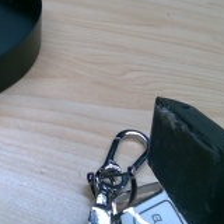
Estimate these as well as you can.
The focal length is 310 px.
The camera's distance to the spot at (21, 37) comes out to 23.4 centimeters.
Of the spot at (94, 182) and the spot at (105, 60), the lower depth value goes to the spot at (94, 182).
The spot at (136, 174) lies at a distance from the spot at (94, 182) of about 2.7 centimeters.
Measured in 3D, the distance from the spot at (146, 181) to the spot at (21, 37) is 14.7 centimeters.
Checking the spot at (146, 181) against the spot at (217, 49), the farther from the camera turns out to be the spot at (217, 49).
